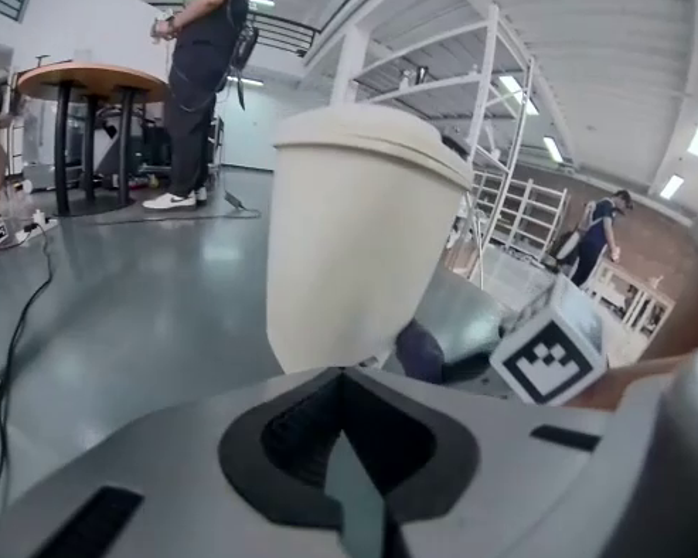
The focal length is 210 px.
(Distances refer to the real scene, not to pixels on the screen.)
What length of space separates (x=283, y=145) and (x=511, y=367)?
333 mm

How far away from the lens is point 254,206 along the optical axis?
1426mm

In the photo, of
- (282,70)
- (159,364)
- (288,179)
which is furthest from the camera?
(282,70)

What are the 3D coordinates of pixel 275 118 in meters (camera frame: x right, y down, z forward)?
(-1.793, -3.955, 4.244)

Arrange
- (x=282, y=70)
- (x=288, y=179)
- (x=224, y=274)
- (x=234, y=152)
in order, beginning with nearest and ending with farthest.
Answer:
1. (x=288, y=179)
2. (x=224, y=274)
3. (x=282, y=70)
4. (x=234, y=152)

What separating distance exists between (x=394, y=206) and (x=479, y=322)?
71.3 centimetres

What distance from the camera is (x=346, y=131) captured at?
0.511 feet

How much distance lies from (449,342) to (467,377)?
359 mm

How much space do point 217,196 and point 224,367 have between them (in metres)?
1.667

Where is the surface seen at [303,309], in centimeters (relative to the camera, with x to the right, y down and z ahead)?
(-5.9, 4.0, 27.5)

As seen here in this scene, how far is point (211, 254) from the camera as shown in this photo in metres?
0.686

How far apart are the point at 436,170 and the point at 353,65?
303.6 centimetres

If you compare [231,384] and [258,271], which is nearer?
[231,384]

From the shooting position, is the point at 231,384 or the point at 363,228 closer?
the point at 363,228

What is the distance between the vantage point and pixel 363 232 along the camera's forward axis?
0.200 m

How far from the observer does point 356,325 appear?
0.846 ft

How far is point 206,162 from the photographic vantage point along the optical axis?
1014 millimetres

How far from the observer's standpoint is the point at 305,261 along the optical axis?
0.811 ft

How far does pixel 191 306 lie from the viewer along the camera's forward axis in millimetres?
442

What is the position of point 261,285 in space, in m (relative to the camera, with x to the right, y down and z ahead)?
(-0.260, 0.022, 0.606)

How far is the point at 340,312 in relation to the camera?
0.250 m

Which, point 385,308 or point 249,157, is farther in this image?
point 249,157

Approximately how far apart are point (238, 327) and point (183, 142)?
108.8 centimetres
